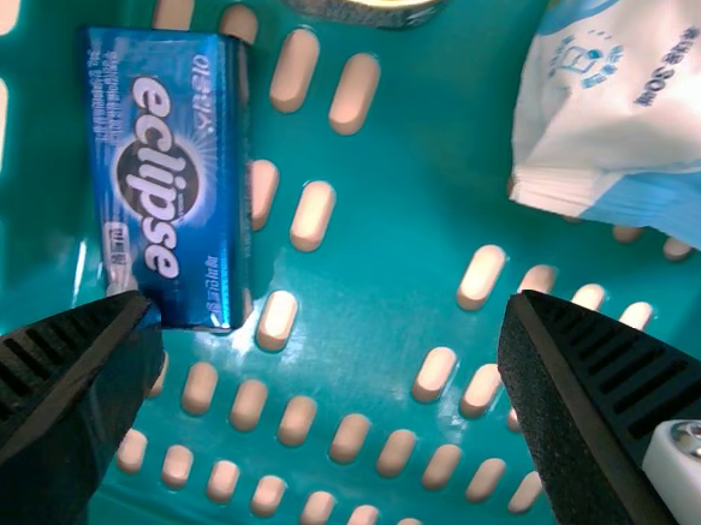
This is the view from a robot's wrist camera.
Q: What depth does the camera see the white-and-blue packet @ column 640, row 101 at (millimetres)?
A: It's roughly 86 mm from the lens.
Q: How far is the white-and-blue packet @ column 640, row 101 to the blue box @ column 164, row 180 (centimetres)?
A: About 11.0 cm, straight-line.
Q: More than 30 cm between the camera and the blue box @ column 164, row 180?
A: Nope
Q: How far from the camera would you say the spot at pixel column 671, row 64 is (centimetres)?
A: 8.3 cm from the camera.
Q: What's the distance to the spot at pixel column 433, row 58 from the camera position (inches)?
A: 5.1 in from the camera.
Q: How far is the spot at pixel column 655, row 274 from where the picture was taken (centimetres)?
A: I'd estimate 14.6 cm.
